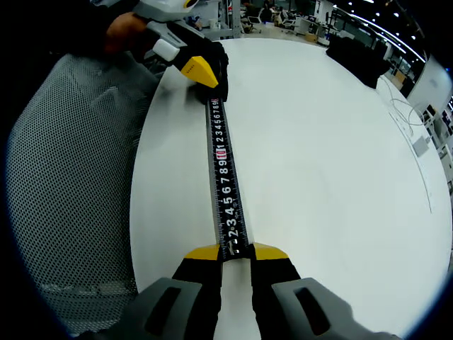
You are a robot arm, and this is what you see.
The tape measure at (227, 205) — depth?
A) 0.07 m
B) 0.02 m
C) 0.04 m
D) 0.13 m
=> D)
